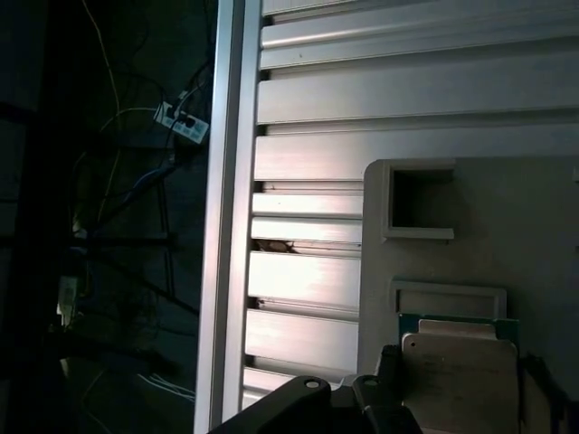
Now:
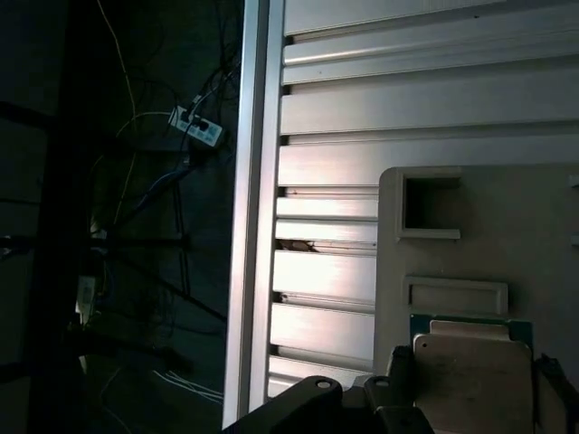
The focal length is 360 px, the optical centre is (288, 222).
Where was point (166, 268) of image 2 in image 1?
[151, 268]
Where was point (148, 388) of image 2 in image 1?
[132, 392]
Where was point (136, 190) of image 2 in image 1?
[120, 188]
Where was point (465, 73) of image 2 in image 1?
[458, 57]
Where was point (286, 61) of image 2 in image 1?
[264, 43]
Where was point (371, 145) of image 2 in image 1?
[356, 135]
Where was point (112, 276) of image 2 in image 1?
[95, 276]
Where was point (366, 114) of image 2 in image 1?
[351, 101]
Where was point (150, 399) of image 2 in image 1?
[134, 403]
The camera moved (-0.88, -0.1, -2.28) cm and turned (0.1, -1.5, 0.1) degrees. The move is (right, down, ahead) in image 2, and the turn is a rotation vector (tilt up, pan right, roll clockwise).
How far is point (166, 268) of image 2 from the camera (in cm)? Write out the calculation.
In image 1: (151, 268)
Lens distortion: small
With the camera's turn undone = (151, 268) rotated by (-0.1, 1.5, -0.1) degrees = (162, 268)
Parallax in x = 162 - 166 = -4 px, too small to triangulate
Depth: about 118.0 cm
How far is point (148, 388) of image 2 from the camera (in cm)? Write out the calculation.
In image 1: (132, 392)
Lens distortion: small
With the camera's turn undone = (132, 392) rotated by (-0.1, 1.5, -0.1) degrees = (143, 391)
Parallax in x = 143 - 148 = -5 px, too small to triangulate
Depth: about 119.9 cm
